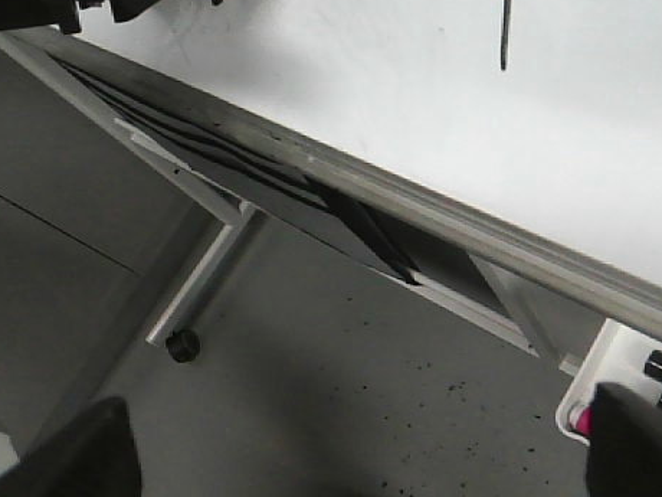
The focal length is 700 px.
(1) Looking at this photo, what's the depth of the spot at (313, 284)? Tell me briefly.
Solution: The spot at (313, 284) sits 1.39 metres from the camera.
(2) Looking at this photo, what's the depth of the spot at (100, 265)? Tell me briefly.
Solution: The spot at (100, 265) sits 1.33 metres from the camera.
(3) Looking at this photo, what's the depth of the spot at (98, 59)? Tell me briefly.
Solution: The spot at (98, 59) sits 0.47 metres from the camera.
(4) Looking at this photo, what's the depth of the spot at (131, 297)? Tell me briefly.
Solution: The spot at (131, 297) sits 1.43 metres from the camera.
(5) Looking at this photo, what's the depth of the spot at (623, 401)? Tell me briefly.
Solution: The spot at (623, 401) sits 0.10 metres from the camera.
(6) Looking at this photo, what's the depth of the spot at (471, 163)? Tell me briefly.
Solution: The spot at (471, 163) sits 0.29 metres from the camera.
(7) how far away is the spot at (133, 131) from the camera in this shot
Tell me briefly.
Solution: From the viewpoint of this photo, the spot at (133, 131) is 1.14 metres away.
